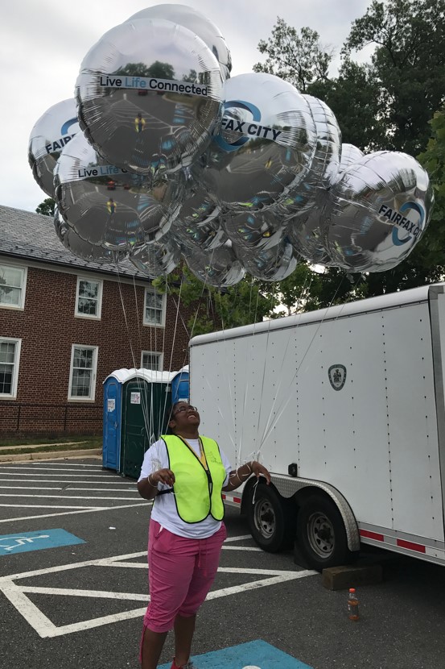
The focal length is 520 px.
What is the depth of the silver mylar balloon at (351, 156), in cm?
455.5
